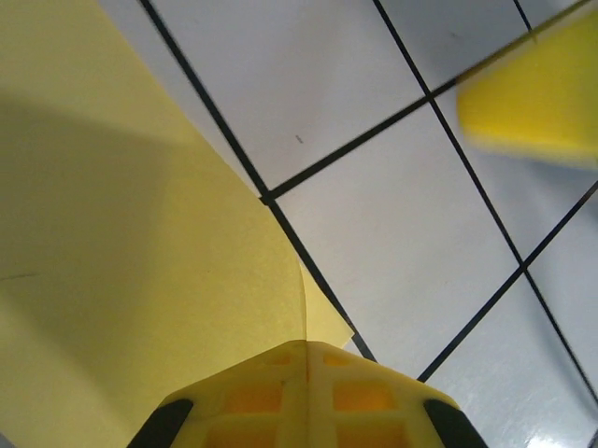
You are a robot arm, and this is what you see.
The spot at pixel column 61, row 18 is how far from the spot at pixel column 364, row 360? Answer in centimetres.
13.9 centimetres.
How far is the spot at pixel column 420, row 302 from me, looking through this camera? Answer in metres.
0.162 metres.
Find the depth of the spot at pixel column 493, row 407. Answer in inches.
6.8 inches.
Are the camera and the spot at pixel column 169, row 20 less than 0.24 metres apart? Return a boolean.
True
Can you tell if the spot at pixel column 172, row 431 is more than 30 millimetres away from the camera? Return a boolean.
True
